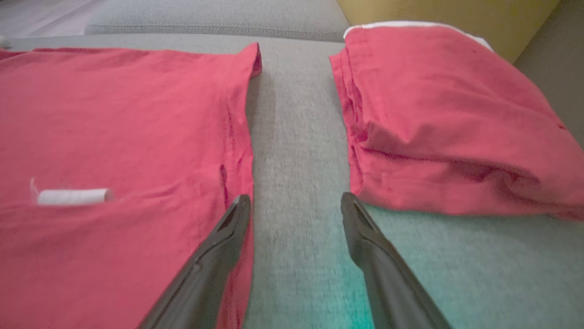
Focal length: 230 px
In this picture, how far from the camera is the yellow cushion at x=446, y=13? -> 13.9 inches, roughly.
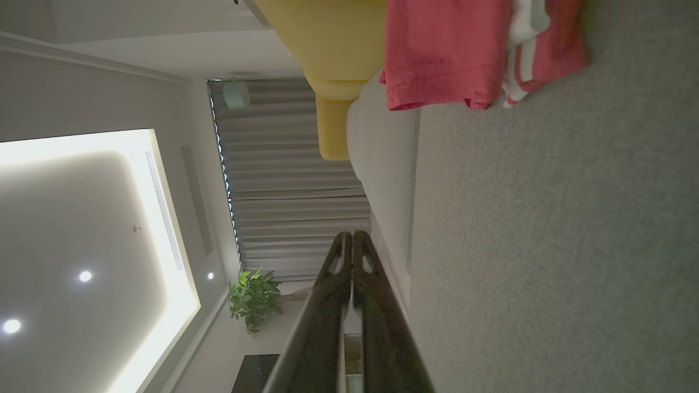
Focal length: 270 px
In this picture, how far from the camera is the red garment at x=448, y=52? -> 6.9 inches, roughly.
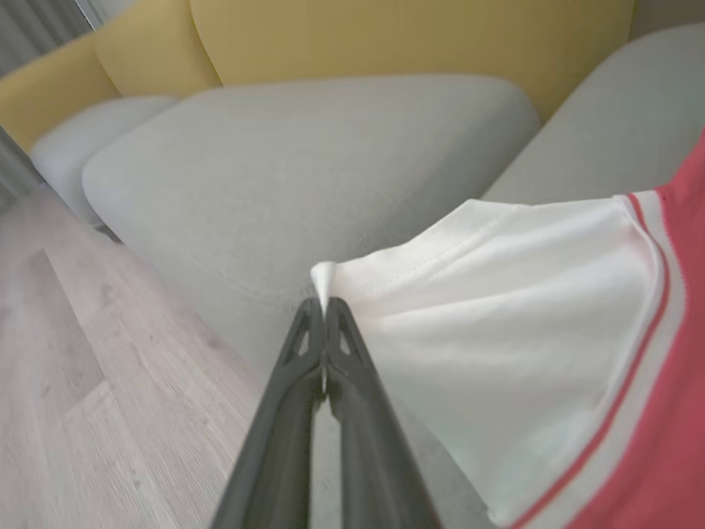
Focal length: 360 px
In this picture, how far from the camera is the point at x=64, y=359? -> 35.5 inches, roughly.
